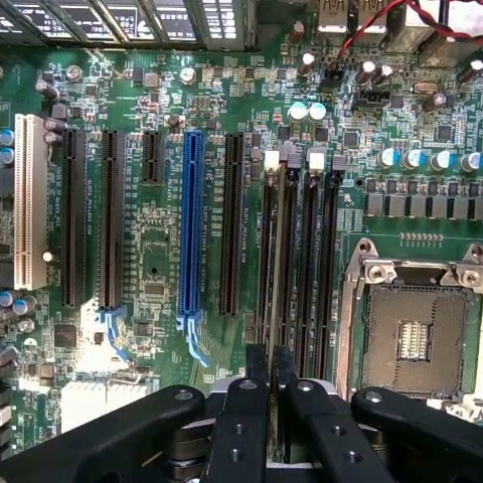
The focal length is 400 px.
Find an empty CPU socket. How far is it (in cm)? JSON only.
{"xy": [414, 337], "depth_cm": 20.3}
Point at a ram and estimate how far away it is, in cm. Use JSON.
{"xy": [273, 313], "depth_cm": 20.0}
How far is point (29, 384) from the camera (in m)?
0.215
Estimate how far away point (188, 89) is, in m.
0.201
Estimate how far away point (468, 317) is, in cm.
20.2
